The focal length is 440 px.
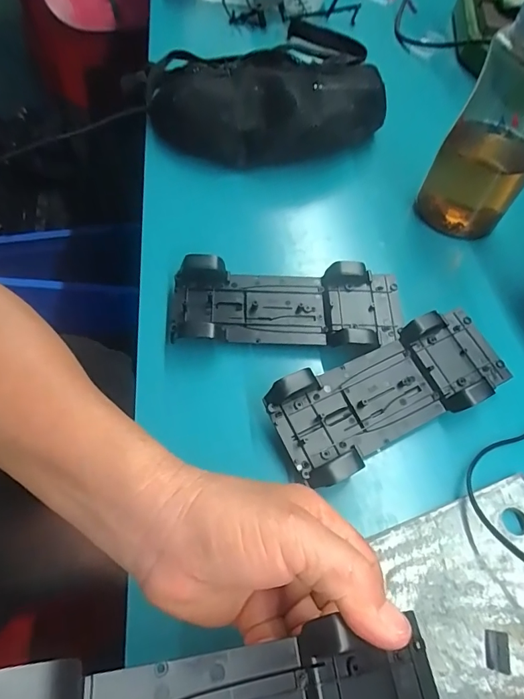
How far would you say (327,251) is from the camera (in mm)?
437

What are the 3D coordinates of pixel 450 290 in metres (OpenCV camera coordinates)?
(0.193, -0.060, 0.446)

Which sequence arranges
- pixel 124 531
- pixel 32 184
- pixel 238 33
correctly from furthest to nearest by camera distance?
1. pixel 32 184
2. pixel 238 33
3. pixel 124 531

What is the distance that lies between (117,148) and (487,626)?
2.972 ft

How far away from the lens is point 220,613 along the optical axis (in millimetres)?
198

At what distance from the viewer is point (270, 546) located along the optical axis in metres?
0.176

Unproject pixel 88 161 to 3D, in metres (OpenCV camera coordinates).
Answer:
(-0.365, -0.396, 0.919)

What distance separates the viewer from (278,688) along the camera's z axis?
0.553 ft

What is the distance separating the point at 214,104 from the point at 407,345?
1.048 feet

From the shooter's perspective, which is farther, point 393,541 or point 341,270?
point 341,270

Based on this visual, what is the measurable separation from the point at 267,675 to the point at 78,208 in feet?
3.465

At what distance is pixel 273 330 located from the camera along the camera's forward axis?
367 mm

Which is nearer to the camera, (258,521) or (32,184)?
(258,521)

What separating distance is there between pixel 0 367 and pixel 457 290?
1.341ft

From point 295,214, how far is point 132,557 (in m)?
0.430

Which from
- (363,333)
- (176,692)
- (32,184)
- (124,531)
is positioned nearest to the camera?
(176,692)

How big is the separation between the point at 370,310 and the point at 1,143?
969 mm

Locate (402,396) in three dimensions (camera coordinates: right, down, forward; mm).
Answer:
(110, 37, 341)

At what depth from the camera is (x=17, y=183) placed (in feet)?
3.357

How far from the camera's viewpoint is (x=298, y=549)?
0.176 m

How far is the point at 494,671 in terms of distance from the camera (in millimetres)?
257

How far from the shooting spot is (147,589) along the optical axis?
0.190 m

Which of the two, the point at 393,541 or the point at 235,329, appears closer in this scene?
the point at 393,541
